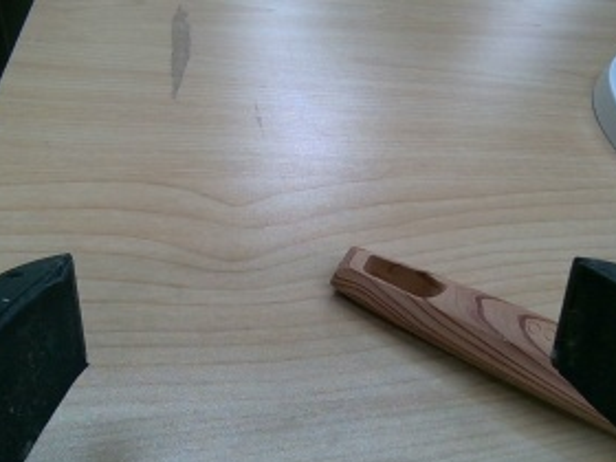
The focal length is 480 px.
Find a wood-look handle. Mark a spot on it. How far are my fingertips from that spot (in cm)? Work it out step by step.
Where the fingertips would meet: pixel (311, 272), depth ≈ 11.2 cm
Wood-look handle: pixel (482, 328), depth ≈ 12.7 cm
Ahead = object depth - fingertip depth = 12.7 - 11.2 = 1.5 cm
Right of the fingertips ≈ 4.7 cm
Down from the fingertips ≈ 1.5 cm
Straight-line distance = √(ahead² + right² + down²) = √(1.5² + 4.7² + 1.5²) = 5.2 cm
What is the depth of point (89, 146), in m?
0.18
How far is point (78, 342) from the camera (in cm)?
8.6
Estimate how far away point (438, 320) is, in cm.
13.1
